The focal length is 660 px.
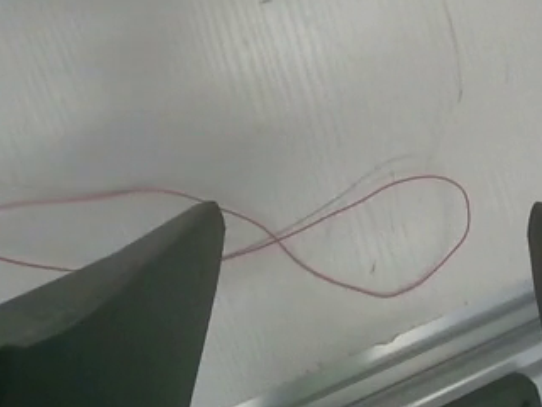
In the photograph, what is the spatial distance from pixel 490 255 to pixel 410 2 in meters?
0.145

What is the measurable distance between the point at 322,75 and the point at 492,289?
0.505 feet

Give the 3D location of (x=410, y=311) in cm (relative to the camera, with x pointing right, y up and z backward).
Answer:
(7.5, -5.7, -35.2)

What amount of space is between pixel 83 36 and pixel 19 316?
0.761ft

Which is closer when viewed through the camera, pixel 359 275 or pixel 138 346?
pixel 138 346

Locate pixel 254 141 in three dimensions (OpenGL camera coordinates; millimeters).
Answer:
(-7, 30, -320)

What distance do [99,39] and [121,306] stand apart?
226mm

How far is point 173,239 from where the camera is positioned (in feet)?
0.396

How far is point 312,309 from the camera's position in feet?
1.126

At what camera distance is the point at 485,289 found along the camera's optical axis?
0.359m

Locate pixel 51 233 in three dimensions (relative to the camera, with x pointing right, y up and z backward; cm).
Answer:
(-9.7, -1.2, -31.3)

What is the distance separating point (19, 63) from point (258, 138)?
108 mm

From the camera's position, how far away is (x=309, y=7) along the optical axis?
31.0 cm

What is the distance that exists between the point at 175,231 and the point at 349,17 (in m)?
0.220

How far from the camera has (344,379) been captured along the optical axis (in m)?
0.355

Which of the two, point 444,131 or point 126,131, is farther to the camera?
point 444,131

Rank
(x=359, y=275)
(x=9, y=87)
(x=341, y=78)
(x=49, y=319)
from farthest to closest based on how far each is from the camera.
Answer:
(x=359, y=275) > (x=341, y=78) > (x=9, y=87) > (x=49, y=319)

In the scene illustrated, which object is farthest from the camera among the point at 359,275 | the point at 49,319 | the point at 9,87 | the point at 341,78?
the point at 359,275

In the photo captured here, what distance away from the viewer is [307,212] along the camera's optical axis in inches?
13.08

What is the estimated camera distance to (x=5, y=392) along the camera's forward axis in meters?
0.070

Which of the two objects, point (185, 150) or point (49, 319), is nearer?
point (49, 319)

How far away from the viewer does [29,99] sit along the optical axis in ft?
0.983

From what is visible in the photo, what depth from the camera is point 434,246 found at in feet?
1.142
